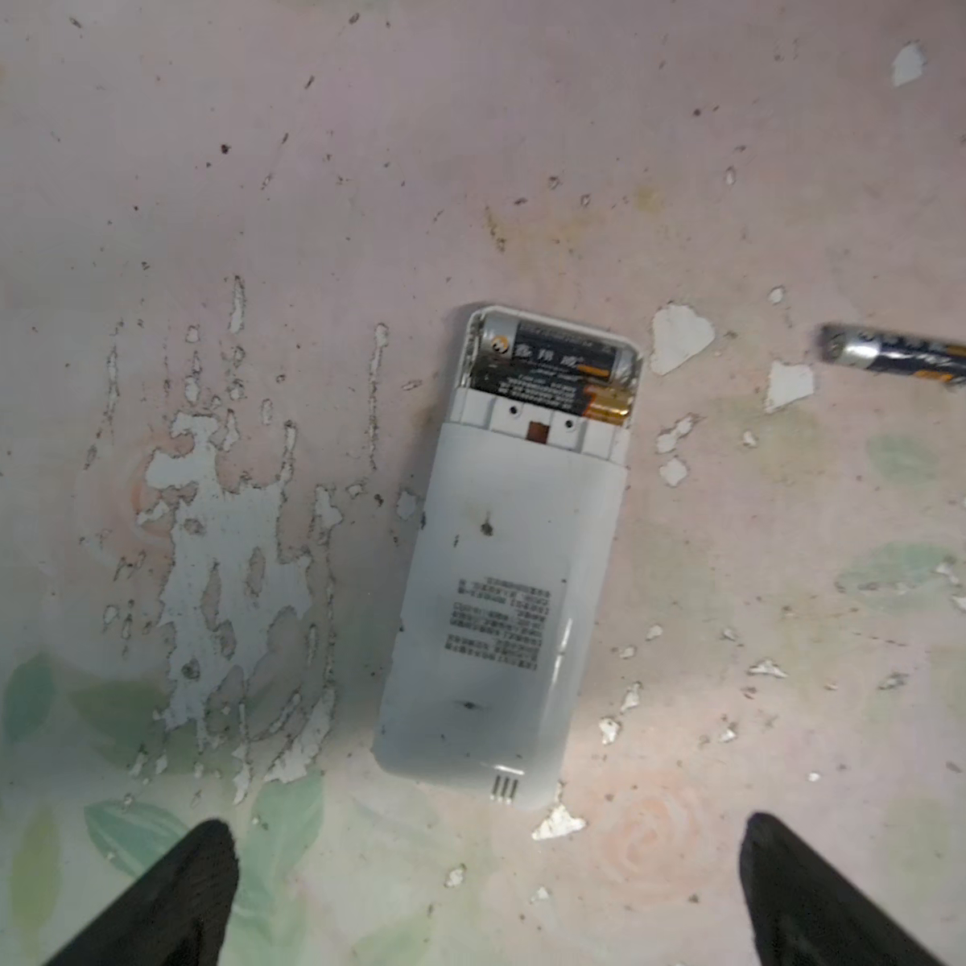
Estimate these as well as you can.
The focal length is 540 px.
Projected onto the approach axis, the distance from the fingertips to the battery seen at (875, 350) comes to 9.5 centimetres.
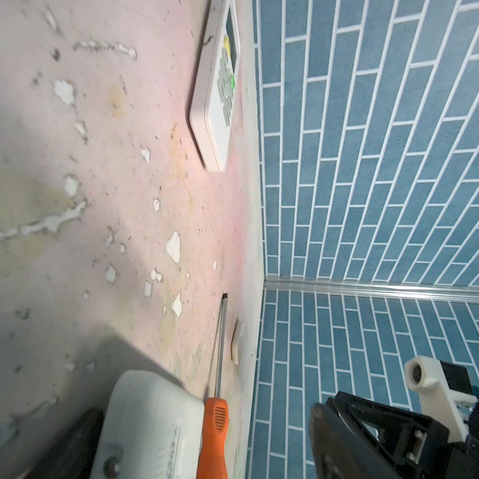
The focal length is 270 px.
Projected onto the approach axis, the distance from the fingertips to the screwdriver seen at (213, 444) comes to 6.6 centimetres.
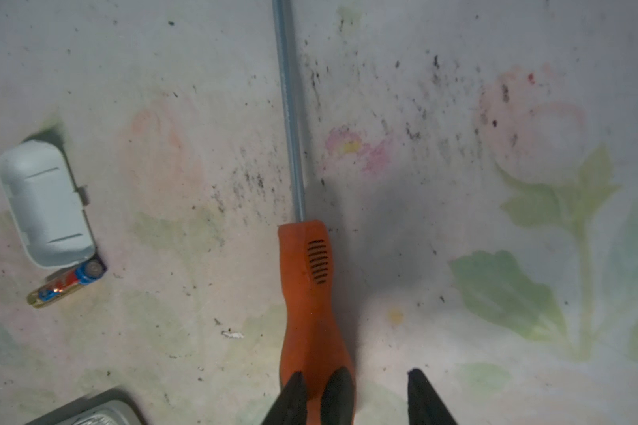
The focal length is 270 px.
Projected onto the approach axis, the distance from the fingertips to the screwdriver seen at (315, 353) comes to 0.8 centimetres.
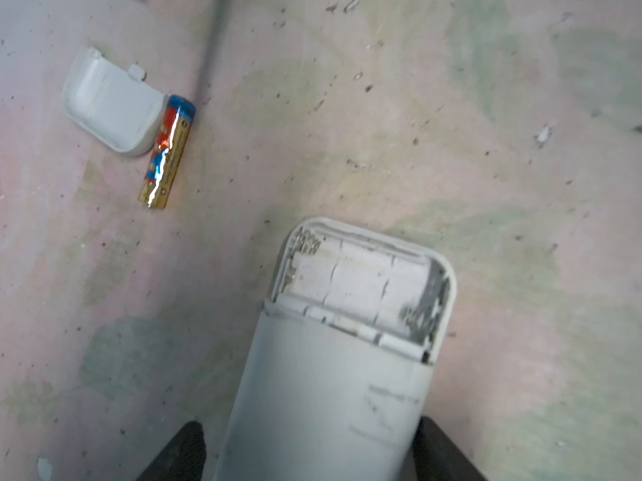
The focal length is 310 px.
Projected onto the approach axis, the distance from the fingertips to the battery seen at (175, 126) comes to 7.2 centimetres.
